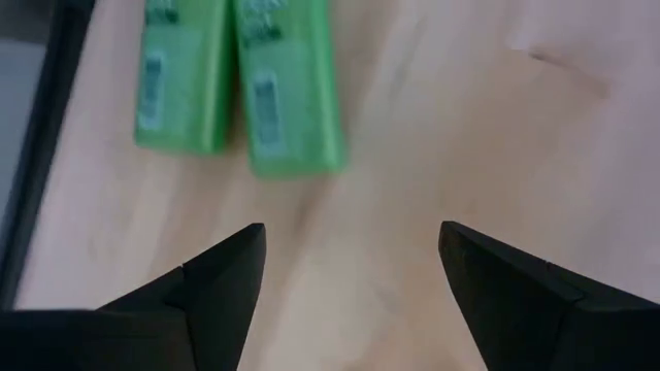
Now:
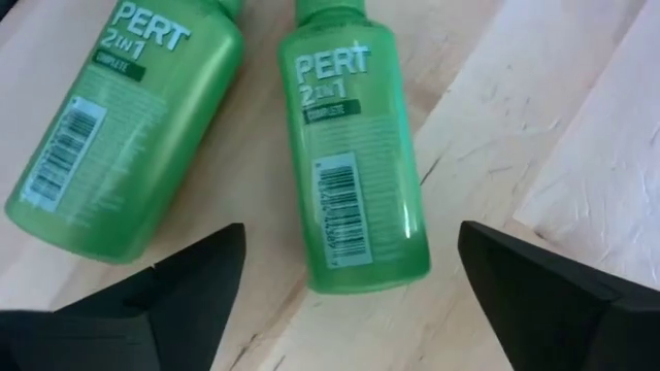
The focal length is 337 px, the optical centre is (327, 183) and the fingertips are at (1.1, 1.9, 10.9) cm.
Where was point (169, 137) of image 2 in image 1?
[210, 58]
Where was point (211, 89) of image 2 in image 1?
[227, 13]
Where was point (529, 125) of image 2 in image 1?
out of view
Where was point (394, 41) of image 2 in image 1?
out of view
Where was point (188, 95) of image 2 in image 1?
[212, 23]
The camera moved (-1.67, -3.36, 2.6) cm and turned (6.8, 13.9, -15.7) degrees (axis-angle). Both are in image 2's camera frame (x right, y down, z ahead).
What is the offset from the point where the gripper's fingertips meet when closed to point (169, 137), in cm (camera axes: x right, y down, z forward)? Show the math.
Match in image 1: (210, 58)
Lens distortion: small
Corrected for the turn = (210, 58) rotated by (-6.8, -13.9, 15.7) degrees = (154, 51)
Disparity in y = 51 − 137 = -86 px
Pixels from centre = 51 − 183 = -132 px
Depth = (focal length × move down − pixels from centre × move ahead) / disparity = (337 × (-3.36) − (-132) × 2.6) / (-86) = (-1132.32 − (-343.2)) / (-86) = -789.12 / (-86) = 9.2 cm
Right of the camera = (x − centre x) × depth / focal length = (169 − 327) × 9.2 / 337 = -4.3 cm
Down from the camera = (y − centre y) × depth / focal length = (137 − 183) × 9.2 / 337 = -1.3 cm
From the fingertips = (right, down, depth) − fingertips = (-4.3, -1.3, 9.2) − (1.1, 1.9, 10.9) = (-5.4, -3.2, -1.7) cm
Would closing now pinch that exact spot? no
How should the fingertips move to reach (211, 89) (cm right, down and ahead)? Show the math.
Match in image 1: (227, 13)
Lens distortion: small
Corrected for the turn = (227, 13) rotated by (-6.8, -13.9, 15.7) degrees = (188, 16)
Disparity in y = 16 − 89 = -73 px
Pixels from centre = 16 − 183 = -167 px
Depth = (focal length × move down − pixels from centre × move ahead) / disparity = (337 × (-3.36) − (-167) × 2.6) / (-73) = (-1132.32 − (-434.2)) / (-73) = -698.12 / (-73) = 9.6 cm
Right of the camera = (x − centre x) × depth / focal length = (211 − 327) × 9.6 / 337 = -3.3 cm
Down from the camera = (y − centre y) × depth / focal length = (89 − 183) × 9.6 / 337 = -2.7 cm
From the fingertips = (right, down, depth) − fingertips = (-3.3, -2.7, 9.6) − (1.1, 1.9, 10.9) = (-4.4, -4.6, -1.3) cm
Would closing now pinch that exact spot? no
